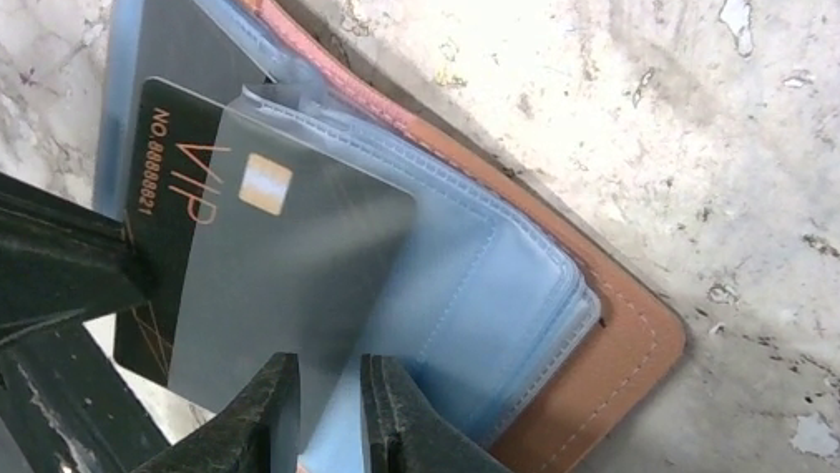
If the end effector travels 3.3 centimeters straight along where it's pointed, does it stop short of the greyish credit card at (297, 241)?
no

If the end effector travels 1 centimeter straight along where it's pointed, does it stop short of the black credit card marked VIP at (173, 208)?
yes

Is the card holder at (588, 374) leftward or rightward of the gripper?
right

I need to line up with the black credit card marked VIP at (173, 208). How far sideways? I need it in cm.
3 centimeters left

